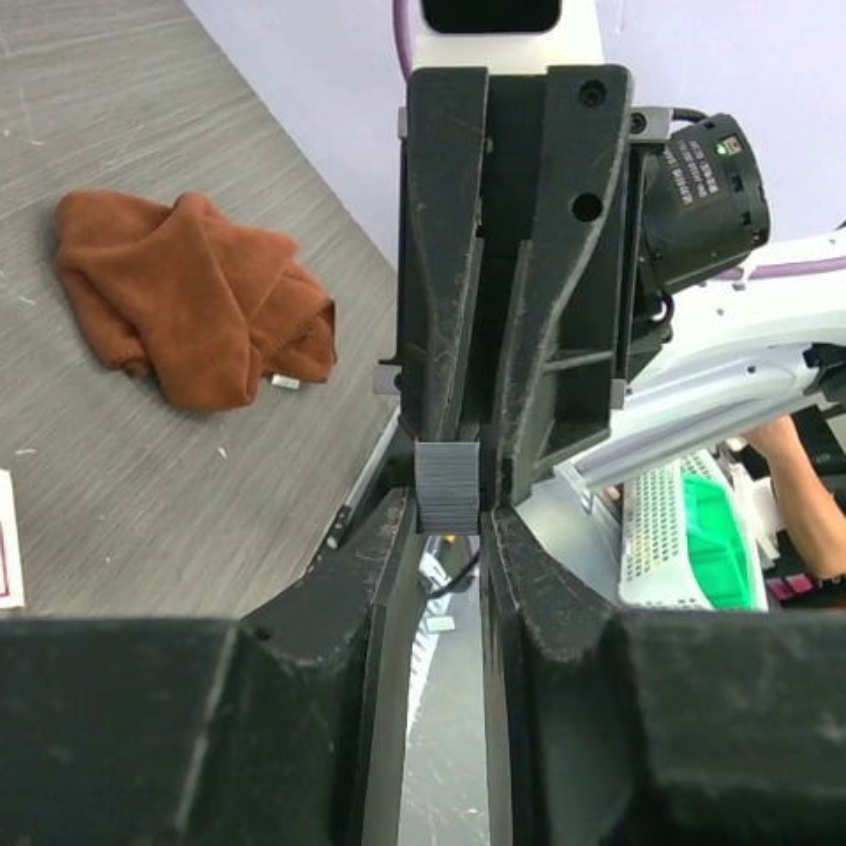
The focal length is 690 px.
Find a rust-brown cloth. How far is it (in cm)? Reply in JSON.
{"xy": [194, 298], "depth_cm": 43.7}
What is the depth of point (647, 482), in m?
0.940
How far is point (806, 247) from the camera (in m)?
0.385
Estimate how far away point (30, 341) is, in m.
0.387
